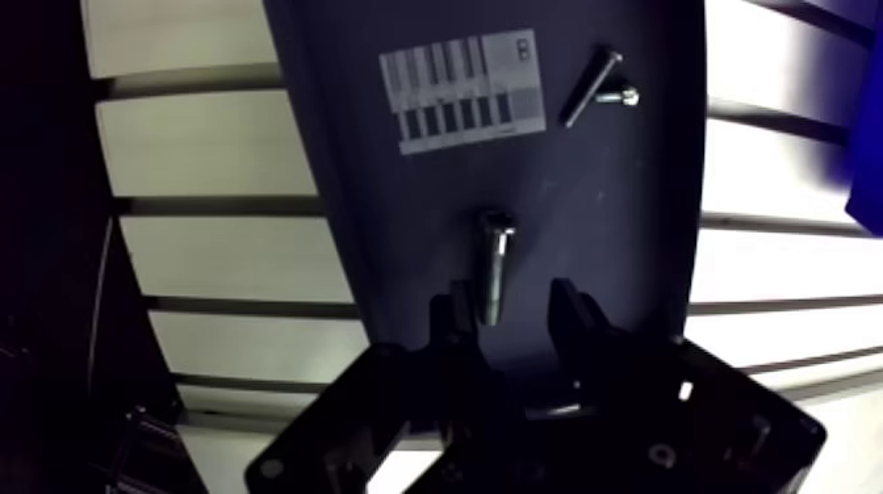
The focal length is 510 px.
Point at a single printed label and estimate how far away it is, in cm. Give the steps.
Location: (460, 88)
Edge pixels: (389, 104), (541, 77)
Size in pixels = sqrt((541 - 389)^2 + (104 - 77)^2) = 154 px
Real size ≈ 5.1 cm
Distance = focal length * real size / size in pixels = 510 * 5.1 / 154 = 16.9 cm
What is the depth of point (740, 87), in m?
0.163
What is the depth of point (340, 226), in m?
0.165
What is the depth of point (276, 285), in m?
0.206
